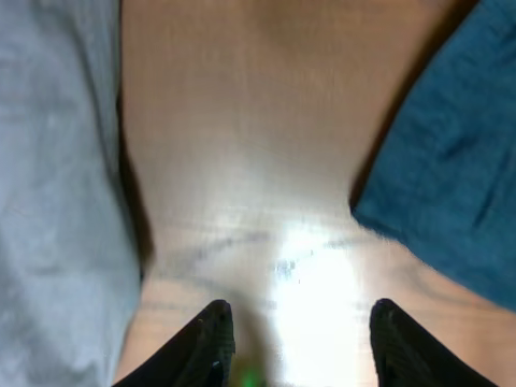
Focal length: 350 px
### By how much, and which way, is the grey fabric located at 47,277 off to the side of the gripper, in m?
0.187 metres left.

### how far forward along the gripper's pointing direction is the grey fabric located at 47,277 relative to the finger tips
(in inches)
5.1 inches.

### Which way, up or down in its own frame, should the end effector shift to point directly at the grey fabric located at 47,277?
Down.

